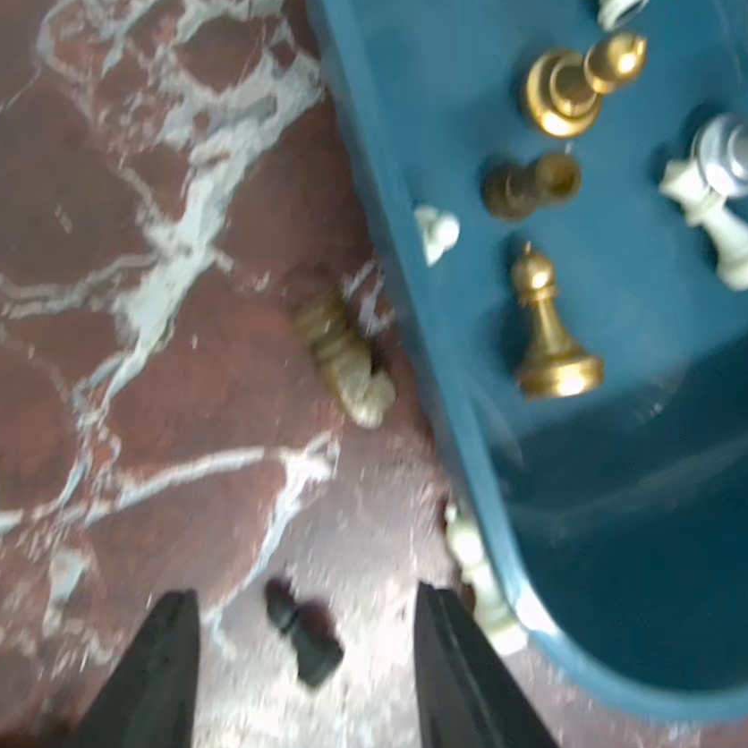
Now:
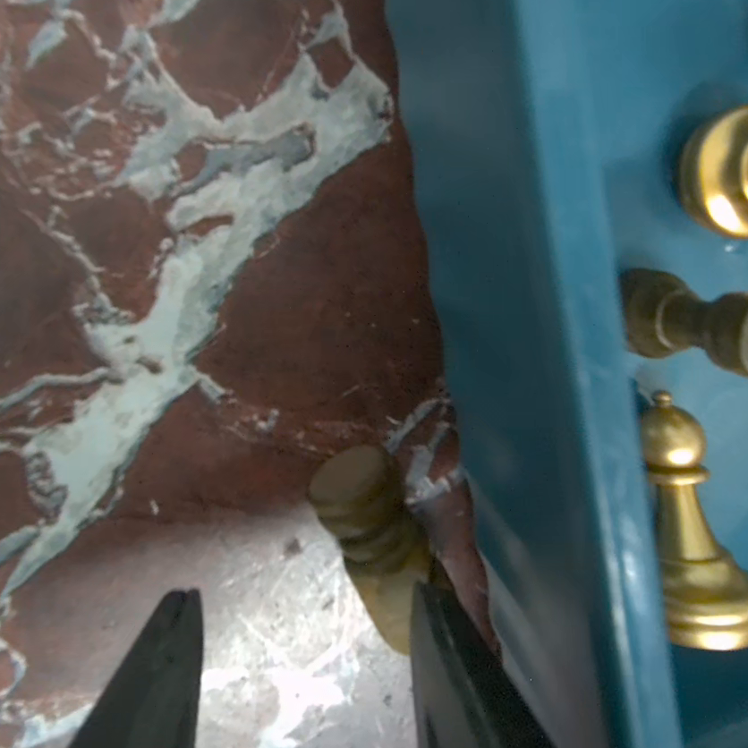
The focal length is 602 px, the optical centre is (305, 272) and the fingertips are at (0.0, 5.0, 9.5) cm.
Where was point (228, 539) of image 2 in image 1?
[243, 362]
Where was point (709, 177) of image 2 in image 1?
[533, 98]
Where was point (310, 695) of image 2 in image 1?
[308, 470]
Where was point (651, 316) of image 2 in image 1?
[503, 190]
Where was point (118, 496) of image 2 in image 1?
[171, 335]
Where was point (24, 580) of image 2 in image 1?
[116, 391]
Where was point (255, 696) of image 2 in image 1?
[270, 469]
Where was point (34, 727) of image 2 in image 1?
[127, 490]
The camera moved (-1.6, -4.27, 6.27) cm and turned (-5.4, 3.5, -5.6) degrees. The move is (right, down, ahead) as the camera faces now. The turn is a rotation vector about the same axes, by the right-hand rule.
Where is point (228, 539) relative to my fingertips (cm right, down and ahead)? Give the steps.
Same point in image 1: (243, 362)
Lens distortion: small
With the camera's turn undone = (243, 362) rotated by (5.4, -3.5, 5.6) degrees = (201, 297)
Disparity in y = 297 − 539 = -242 px
Pixels from centre = 297 − 272 = 25 px
Depth = (focal length × move down − pixels from centre × move ahead) ÷ disparity = (602 × (-4.27) − 25 × 6.27) ÷ (-242) = (-2570.54 − 156.75) ÷ (-242) = -2727.29 ÷ (-242) = 11.3 cm
Right of the camera ≈ -1.4 cm
Down from the camera ≈ 4.7 cm
From the fingertips = (right, down, depth) − fingertips = (-1.4, 4.7, 11.3) − (0.0, 5.0, 9.5) = (-1.4, -0.3, 1.8) cm
Between the fingers? no
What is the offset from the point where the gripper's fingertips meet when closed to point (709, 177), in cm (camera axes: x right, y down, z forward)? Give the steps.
Same point in image 1: (533, 98)
Lens distortion: small
With the camera's turn undone = (533, 98) rotated by (5.4, -3.5, 5.6) degrees = (517, 61)
Disparity in x = 517 − 709 = -192 px
Pixels from centre = 517 − 305 = 212 px
Depth = (focal length × move right − pixels from centre × move ahead) ÷ disparity = (602 × (-1.6) − 212 × 6.27) ÷ (-192) = (-963.2 − 1329.24) ÷ (-192) = -2292.44 ÷ (-192) = 11.9 cm
Right of the camera = (x − centre x) × depth ÷ focal length = (709 − 305) × 11.9 ÷ 602 = 8.0 cm
Down from the camera = (y − centre y) × depth ÷ focal length = (177 − 272) × 11.9 ÷ 602 = -1.9 cm
From the fingertips = (right, down, depth) − fingertips = (8.0, -1.9, 11.9) − (0.0, 5.0, 9.5) = (8.0, -6.9, 2.4) cm
Between the fingers? no
